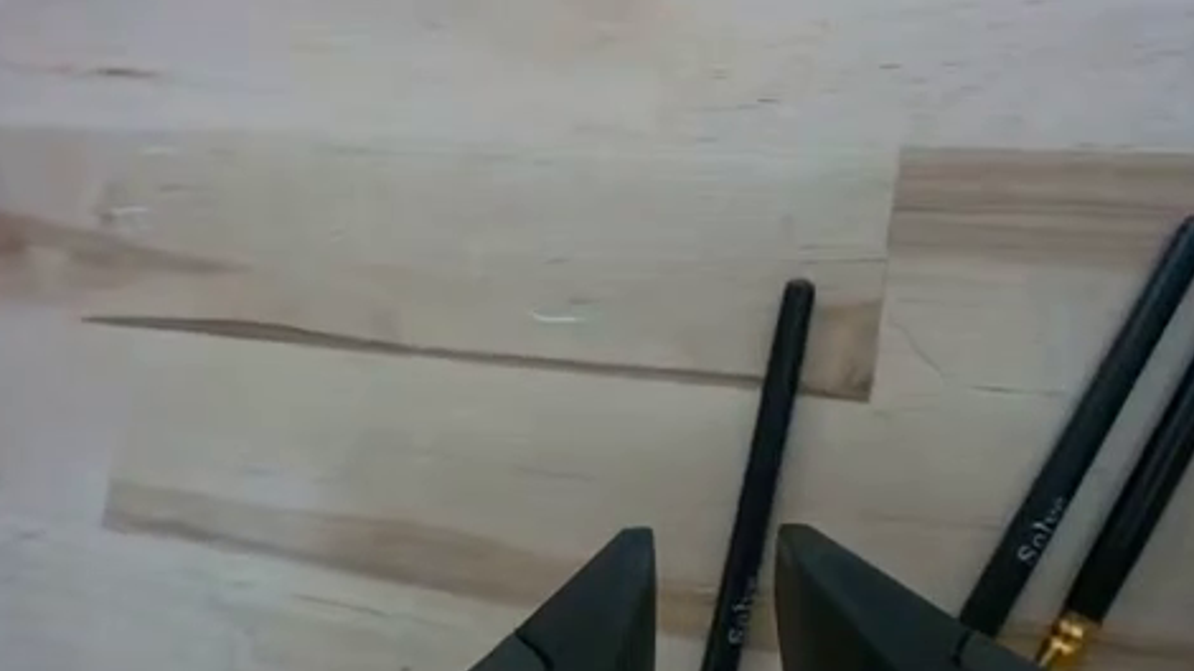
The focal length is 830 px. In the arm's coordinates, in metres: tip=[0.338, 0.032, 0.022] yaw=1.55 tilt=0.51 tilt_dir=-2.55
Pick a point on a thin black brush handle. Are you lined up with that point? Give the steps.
Thin black brush handle: pixel (732, 616)
Where the gripper would land: (775, 558)
Error right in the picture ~ -0.008 m
Error up in the picture ~ -0.009 m
Picture right, in the arm's axes = (cos(yaw), sin(yaw)) = (cos(1.55), sin(1.55)) = (0.021, 1.000)
Picture up, in the arm's axes = (-sin(yaw), cos(yaw)) = (-1.000, 0.021)
Move = error right * picture right + error up * picture up = -0.008 * (0.021, 1.000) + (-0.009) * (-1.000, 0.021) = (0.009, -0.008) m
New position = tip + move = (0.338, 0.032) + (0.009, -0.008) = (0.347, 0.024) m
Length of the move = sqrt(0.009**2 + (-0.008)**2) = 0.012 m
Lined up (within 0.02 m)? 0.012 < 0.02, so yes
